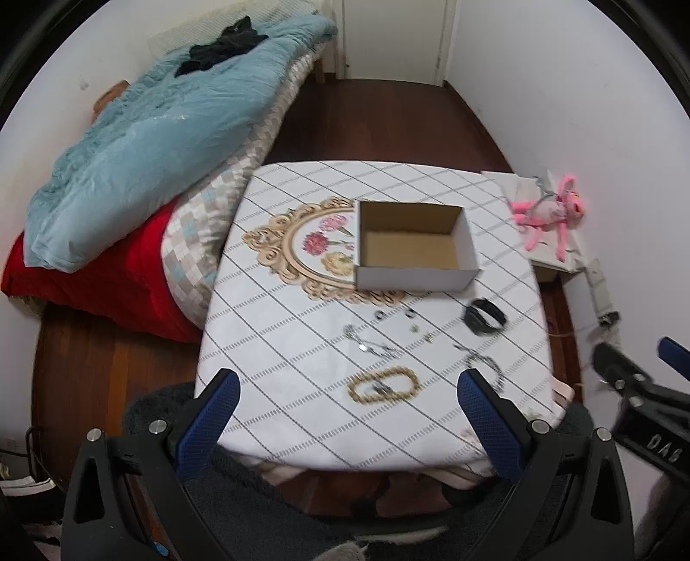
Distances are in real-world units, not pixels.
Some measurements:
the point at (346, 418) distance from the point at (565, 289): 0.981 m.
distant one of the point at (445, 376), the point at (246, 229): The point at (246, 229).
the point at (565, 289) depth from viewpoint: 0.772 m.
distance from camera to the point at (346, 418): 0.321 m.
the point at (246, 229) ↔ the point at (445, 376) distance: 0.417 m.
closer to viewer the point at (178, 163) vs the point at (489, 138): The point at (178, 163).
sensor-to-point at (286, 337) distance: 0.370 m.
